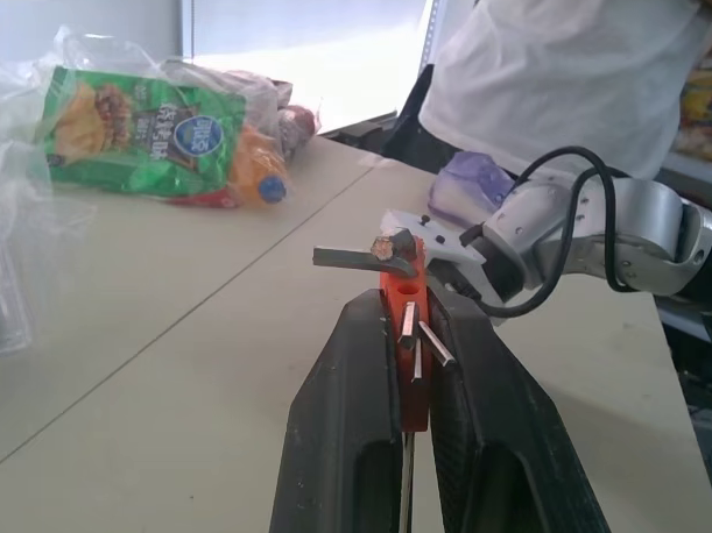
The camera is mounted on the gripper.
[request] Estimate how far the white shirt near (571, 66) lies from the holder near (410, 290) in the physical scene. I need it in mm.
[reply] 715 millimeters.
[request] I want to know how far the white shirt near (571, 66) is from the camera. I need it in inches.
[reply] 26.2 inches.
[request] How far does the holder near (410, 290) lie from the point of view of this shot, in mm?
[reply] 91 millimeters.
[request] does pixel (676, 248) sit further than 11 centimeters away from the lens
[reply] Yes.
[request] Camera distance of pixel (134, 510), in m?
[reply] 0.225 meters.
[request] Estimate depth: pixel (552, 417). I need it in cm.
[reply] 6.5 centimeters.
